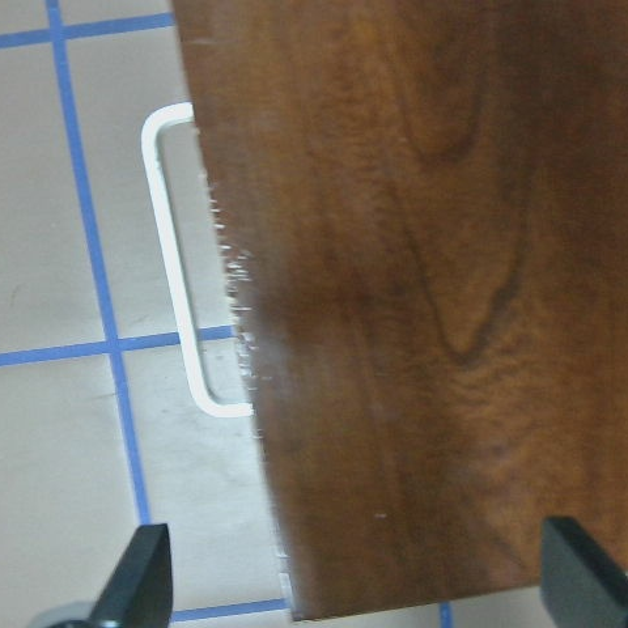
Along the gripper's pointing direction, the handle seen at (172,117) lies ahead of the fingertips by 17 cm.
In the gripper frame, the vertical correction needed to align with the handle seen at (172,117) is 14 cm up.
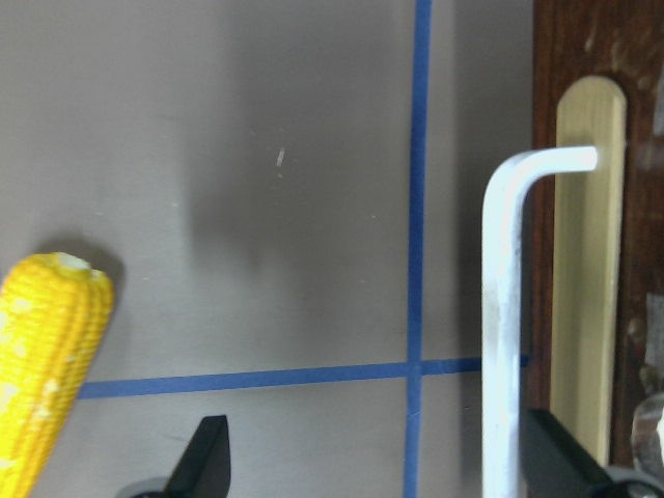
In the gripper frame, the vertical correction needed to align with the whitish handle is 8 cm up.
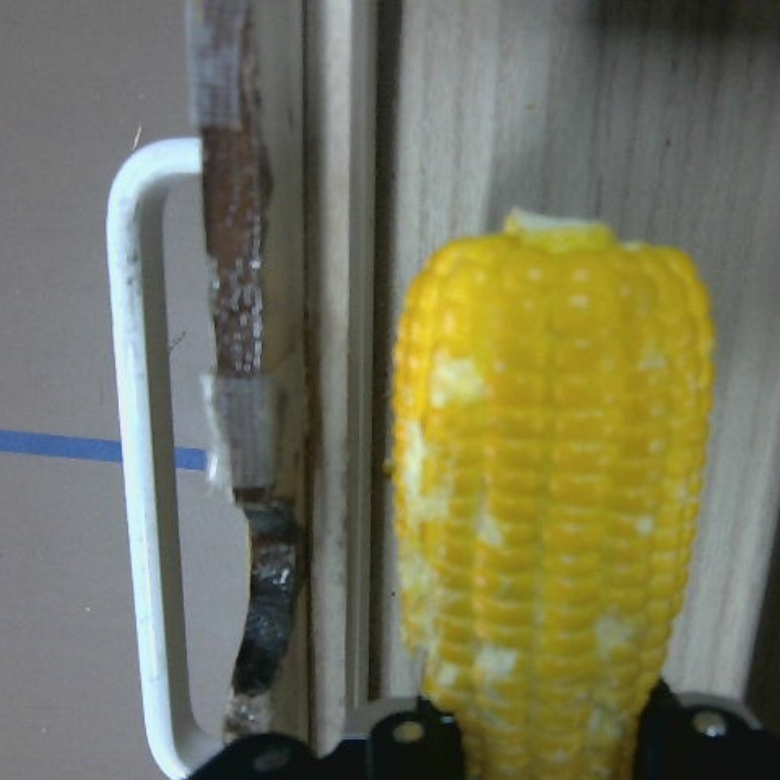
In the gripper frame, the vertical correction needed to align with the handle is 4 cm down.
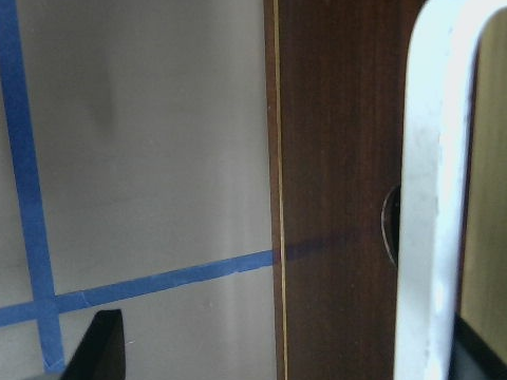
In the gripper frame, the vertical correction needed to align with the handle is 9 cm up.
